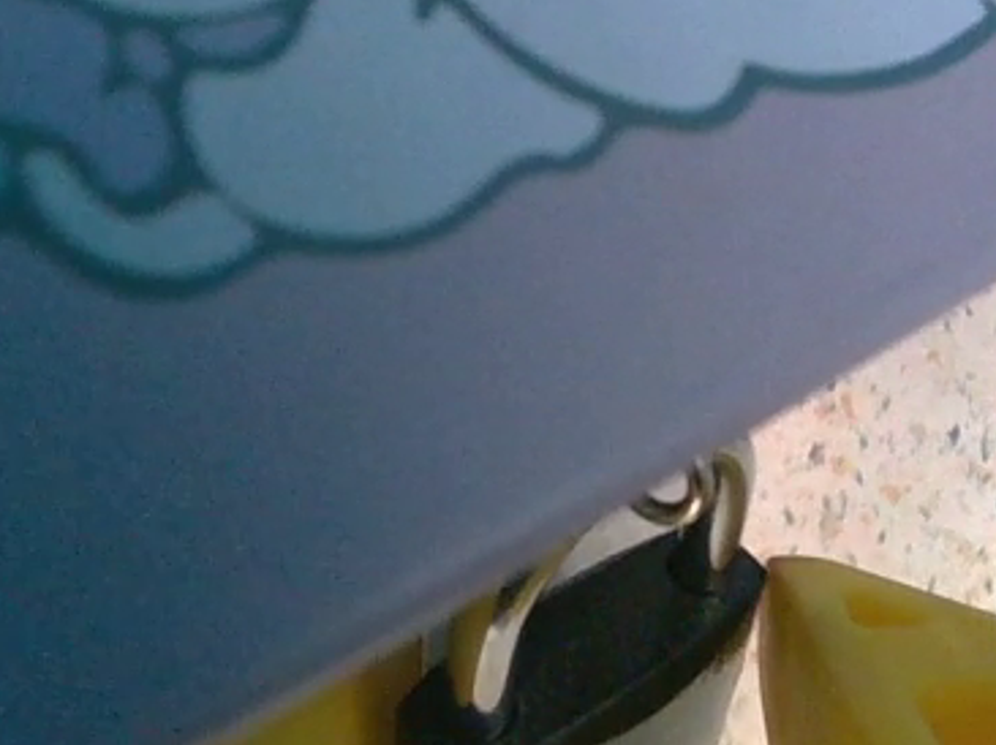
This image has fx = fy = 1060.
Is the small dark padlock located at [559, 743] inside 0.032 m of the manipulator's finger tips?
Yes
